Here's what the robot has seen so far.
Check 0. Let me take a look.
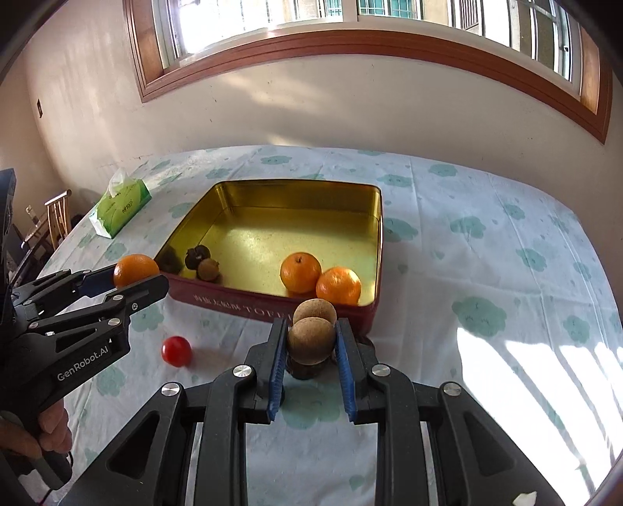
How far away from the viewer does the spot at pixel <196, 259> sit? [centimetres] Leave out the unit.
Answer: 25.4
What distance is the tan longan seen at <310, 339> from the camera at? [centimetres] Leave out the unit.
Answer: 10.7
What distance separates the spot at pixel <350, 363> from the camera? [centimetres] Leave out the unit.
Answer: 7.9
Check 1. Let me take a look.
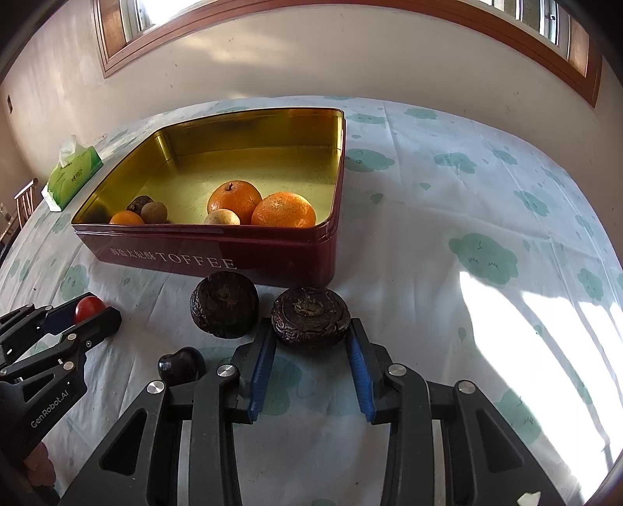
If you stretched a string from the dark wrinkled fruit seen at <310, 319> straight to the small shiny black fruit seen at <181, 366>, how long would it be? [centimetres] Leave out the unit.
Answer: 7.0
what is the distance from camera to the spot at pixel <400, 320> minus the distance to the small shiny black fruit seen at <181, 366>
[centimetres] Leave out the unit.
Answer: 3.0
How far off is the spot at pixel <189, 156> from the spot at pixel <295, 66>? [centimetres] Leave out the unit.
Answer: 38.0
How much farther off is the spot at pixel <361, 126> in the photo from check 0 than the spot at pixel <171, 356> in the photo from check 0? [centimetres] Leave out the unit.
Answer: 34.2
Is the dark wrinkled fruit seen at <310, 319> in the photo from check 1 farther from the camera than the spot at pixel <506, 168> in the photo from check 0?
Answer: no
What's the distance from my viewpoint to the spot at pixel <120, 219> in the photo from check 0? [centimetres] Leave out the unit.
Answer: 36.6
